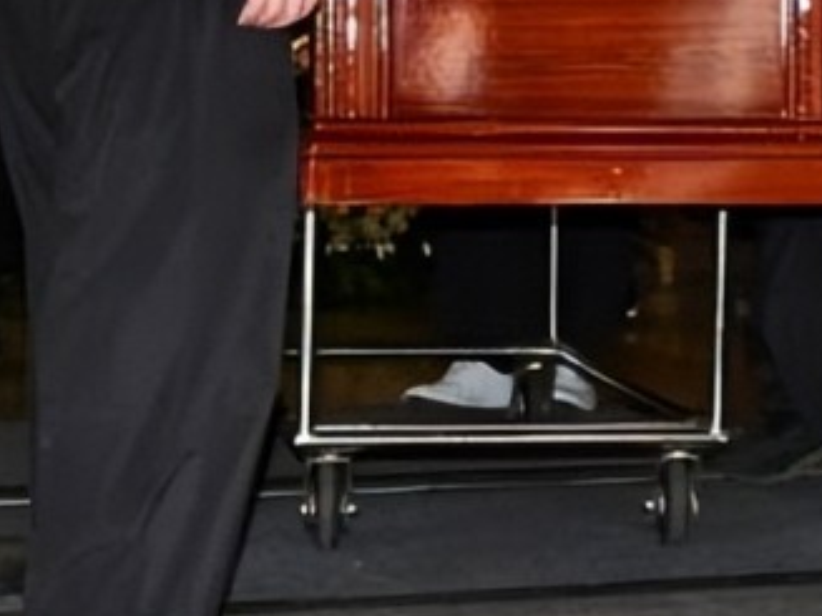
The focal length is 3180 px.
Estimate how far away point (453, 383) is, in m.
6.03
